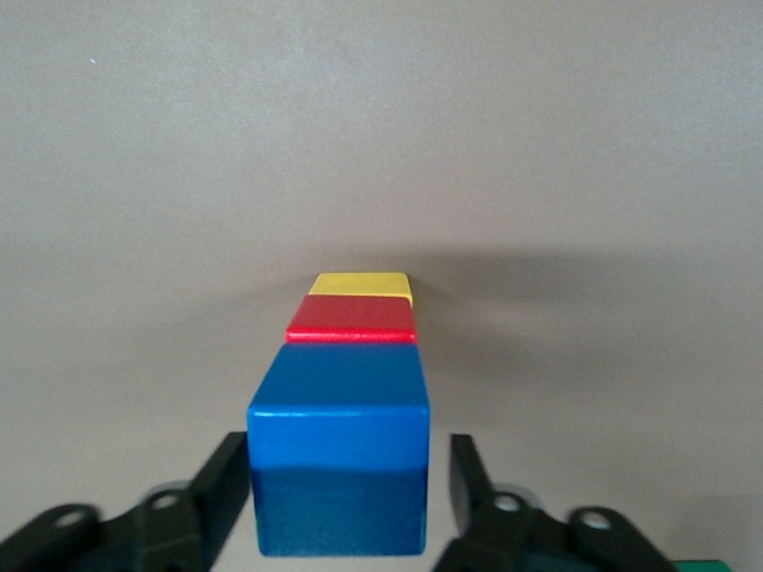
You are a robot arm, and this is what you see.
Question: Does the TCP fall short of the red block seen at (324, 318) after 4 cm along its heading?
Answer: no

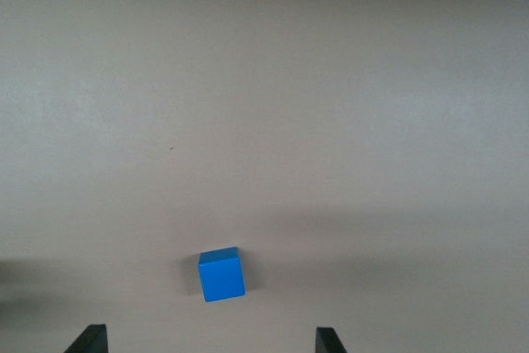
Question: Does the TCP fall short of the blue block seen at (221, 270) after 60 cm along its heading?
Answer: no

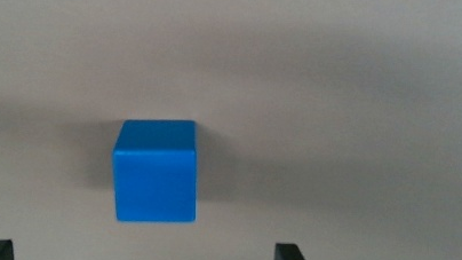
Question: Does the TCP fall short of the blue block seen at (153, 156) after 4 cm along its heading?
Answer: yes

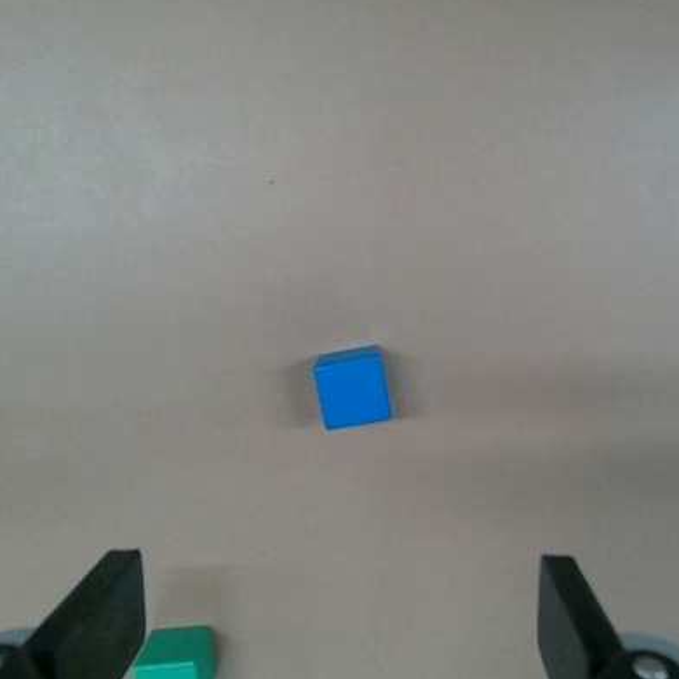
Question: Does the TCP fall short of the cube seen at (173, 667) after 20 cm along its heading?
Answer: yes

